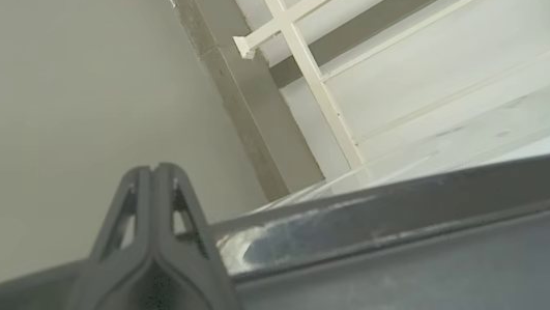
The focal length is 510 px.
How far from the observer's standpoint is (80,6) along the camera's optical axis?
957 millimetres

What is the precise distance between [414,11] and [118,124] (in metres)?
0.725

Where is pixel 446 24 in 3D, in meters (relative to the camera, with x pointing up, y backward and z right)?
(0.293, -1.203, 0.379)

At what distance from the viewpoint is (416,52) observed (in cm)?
124.3

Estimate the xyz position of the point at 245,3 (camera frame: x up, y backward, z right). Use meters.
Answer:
(0.409, -1.364, -0.076)

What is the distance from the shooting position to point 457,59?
3.987 feet

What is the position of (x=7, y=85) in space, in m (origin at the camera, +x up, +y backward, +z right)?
(0.106, -0.749, -0.427)

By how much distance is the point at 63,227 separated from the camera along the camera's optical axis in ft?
2.465

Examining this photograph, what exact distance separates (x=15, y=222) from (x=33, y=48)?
1.045 feet

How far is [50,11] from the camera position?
0.885 metres

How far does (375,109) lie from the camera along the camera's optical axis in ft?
4.292

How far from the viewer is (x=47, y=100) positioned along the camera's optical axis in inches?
31.69

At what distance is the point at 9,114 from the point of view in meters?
0.734

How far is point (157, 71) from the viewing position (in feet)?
3.593
